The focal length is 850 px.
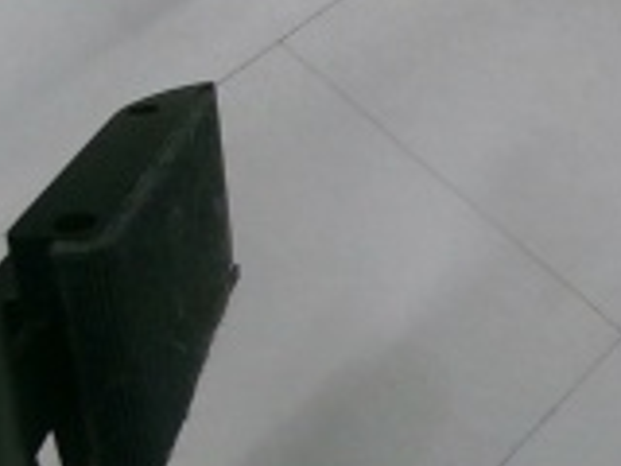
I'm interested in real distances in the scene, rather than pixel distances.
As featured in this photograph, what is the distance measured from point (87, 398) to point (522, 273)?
0.09 metres

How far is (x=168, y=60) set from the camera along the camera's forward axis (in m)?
0.18

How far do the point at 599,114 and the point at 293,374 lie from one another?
79 millimetres

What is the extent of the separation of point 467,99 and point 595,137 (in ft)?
0.09

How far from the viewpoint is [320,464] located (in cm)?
13.6

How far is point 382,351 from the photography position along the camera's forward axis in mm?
144

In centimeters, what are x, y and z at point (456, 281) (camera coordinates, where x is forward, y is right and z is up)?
(14.9, 2.6, -0.9)

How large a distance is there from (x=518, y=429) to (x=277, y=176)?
0.213 feet

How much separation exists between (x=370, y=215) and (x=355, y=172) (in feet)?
0.03

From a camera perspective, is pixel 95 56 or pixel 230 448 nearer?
pixel 230 448

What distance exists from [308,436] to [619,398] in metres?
0.05

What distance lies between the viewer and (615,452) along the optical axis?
13.1 centimetres

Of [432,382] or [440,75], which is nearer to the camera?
[432,382]

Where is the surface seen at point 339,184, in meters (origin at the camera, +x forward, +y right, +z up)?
(0.161, 0.006, 0.009)

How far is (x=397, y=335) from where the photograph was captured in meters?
0.14

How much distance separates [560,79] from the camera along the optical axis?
168mm

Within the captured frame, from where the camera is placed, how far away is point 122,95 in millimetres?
177

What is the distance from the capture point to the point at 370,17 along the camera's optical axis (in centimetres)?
18.1

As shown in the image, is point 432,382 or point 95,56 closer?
point 432,382

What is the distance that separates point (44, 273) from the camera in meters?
0.08

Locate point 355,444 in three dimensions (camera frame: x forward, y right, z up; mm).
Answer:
(137, 8, -34)
